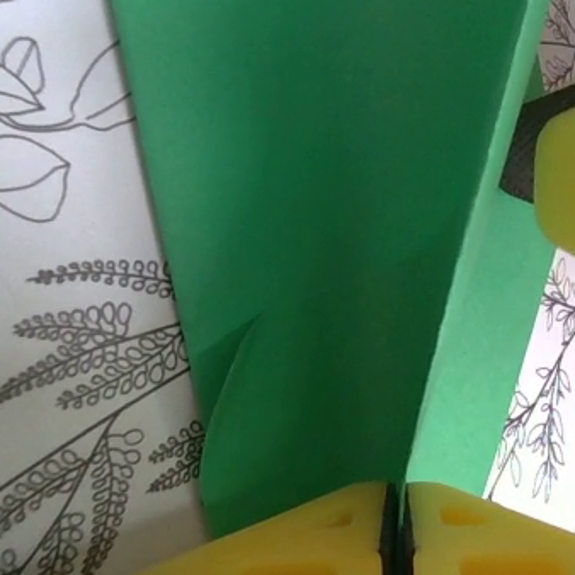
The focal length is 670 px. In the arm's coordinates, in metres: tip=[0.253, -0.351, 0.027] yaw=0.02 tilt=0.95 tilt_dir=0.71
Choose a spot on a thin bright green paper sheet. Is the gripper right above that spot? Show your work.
Thin bright green paper sheet: pixel (329, 19)
Spot straight below the gripper: (339, 497)
Offset right in the image ≈ -0.018 m
Offset up in the image ≈ 0.064 m
Image right, in the arm's axes = (cos(yaw), sin(yaw)) = (cos(0.02), sin(0.02)) = (1.000, 0.020)
Image up, in the arm's axes = (-sin(yaw), cos(yaw)) = (-0.020, 1.000)
Move = offset right × image right + offset up × image up = -0.018 × (1.000, 0.020) + 0.064 × (-0.020, 1.000) = (-0.019, 0.064) m
New position = tip + move = (0.253, -0.351) + (-0.019, 0.064) = (0.234, -0.287) m
Length of the move = √((-0.019)² + 0.064²) = 0.067 m
Lined up (within 0.02 m)? 0.067 ≥ 0.02, so no
